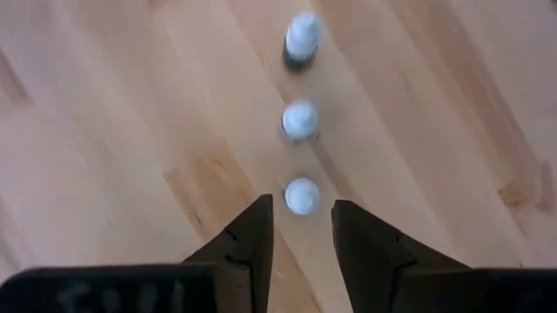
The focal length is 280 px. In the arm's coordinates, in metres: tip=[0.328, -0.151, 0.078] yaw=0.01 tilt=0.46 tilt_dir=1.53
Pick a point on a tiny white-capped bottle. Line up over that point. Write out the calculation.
Tiny white-capped bottle: at (302, 195)
Going straight down, the gripper lands at: (301, 205)
Gap right in the image ≈ 0.000 m
Gap up in the image ≈ 0.005 m
Image right, in the arm's axes = (cos(yaw), sin(yaw)) = (cos(0.01), sin(0.01)) = (1.000, 0.010)
Image up, in the arm's axes = (-sin(yaw), cos(yaw)) = (-0.010, 1.000)
Move = gap right · image right + gap up · image up = 0.000 · (1.000, 0.010) + 0.005 · (-0.010, 1.000) = (0.000, 0.005) m
Goal = tip + move = (0.328, -0.151) + (0.000, 0.005) = (0.328, -0.146) m
Distance to move = √(0.000² + 0.005²) = 0.005 m
Lined up to begin with (within 0.02 m)? 0.005 < 0.02, so yes
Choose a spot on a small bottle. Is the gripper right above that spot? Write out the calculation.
Small bottle: at (305, 30)
Going straight down, the gripper lands at: (301, 205)
Gap right in the image ≈ 0.002 m
Gap up in the image ≈ 0.084 m
Image right, in the arm's axes = (cos(yaw), sin(yaw)) = (cos(0.01), sin(0.01)) = (1.000, 0.010)
Image up, in the arm's axes = (-sin(yaw), cos(yaw)) = (-0.010, 1.000)
Move = gap right · image right + gap up · image up = 0.002 · (1.000, 0.010) + 0.084 · (-0.010, 1.000) = (0.001, 0.084) m
Goal = tip + move = (0.328, -0.151) + (0.001, 0.084) = (0.329, -0.067) m
Distance to move = √(0.001² + 0.084²) = 0.084 m
Lined up (within 0.02 m)? 0.084 ≥ 0.02, so no
